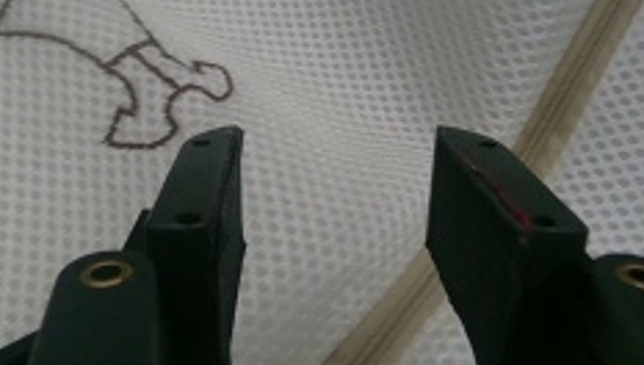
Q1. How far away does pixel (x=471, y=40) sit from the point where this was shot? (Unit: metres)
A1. 0.201 metres, roughly.

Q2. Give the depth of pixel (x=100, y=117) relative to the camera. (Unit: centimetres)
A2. 17.8 centimetres, roughly.

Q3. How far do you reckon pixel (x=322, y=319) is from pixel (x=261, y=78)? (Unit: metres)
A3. My estimate is 0.086 metres.

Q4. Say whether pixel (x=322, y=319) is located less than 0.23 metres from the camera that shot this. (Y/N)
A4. Y

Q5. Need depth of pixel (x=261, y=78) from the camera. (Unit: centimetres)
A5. 20.2 centimetres from the camera.

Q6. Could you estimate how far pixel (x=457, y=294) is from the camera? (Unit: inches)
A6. Pixel (x=457, y=294) sits about 3.7 inches away.

